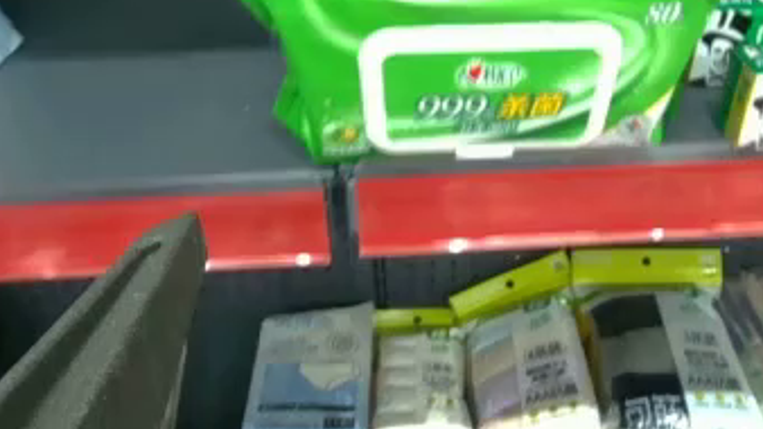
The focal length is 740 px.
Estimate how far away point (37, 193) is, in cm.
39.1
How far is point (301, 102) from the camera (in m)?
0.385
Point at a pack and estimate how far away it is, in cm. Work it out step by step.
Pixel: (488, 39)
Opposite edges: (283, 46), (701, 27)
Size in the image = sqrt((701 - 283)**2 + (46 - 27)**2) = 418 px
Actual size ~ 18.4 cm
Depth = focal length * actual size / size in the image = 740 * 18.4 / 418 = 32.6 cm
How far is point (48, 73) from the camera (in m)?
0.483
